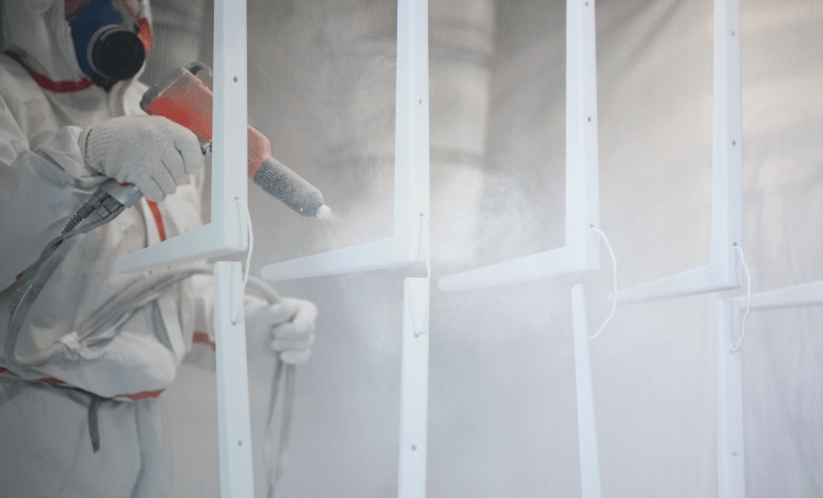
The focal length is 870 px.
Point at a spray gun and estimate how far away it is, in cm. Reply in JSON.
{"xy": [198, 119], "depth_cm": 112.1}
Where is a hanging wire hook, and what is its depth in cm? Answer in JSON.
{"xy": [248, 264], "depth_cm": 102.1}
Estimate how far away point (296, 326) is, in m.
1.239
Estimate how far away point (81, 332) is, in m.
1.154
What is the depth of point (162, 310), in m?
1.194
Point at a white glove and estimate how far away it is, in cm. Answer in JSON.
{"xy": [143, 153], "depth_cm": 107.5}
